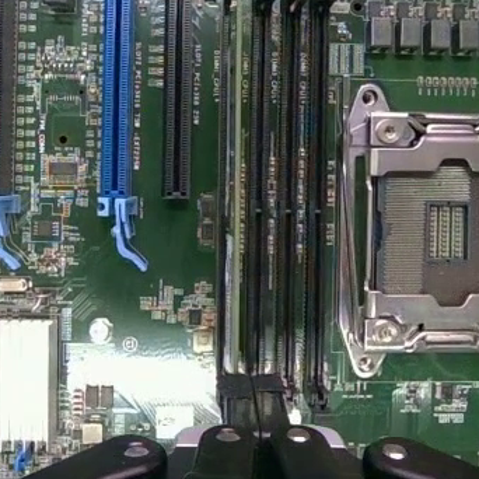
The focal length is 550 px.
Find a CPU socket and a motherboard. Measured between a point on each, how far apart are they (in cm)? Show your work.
CPU socket: at (447, 243), depth ≈ 19.4 cm
Motherboard: at (149, 122), depth ≈ 19.3 cm
Gap across the image ≈ 11.3 cm
Depth gap = 19.4 − 19.3 = 0.1 cm
Straight-line distance = √(gap across the image² + depth gap²) = √(11.3² + 0.1²) = 11.3 cm
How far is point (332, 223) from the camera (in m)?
0.194
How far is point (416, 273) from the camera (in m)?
0.193
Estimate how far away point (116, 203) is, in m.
0.178
